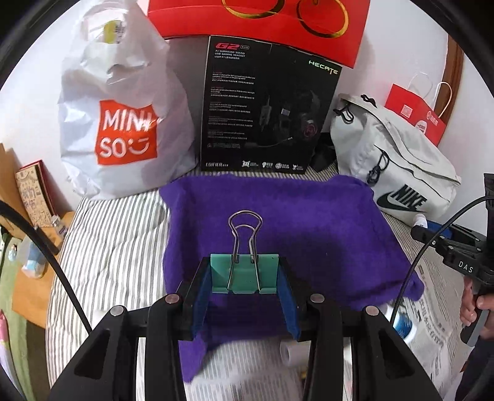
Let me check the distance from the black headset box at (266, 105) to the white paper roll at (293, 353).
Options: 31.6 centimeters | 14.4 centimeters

31.6 centimeters

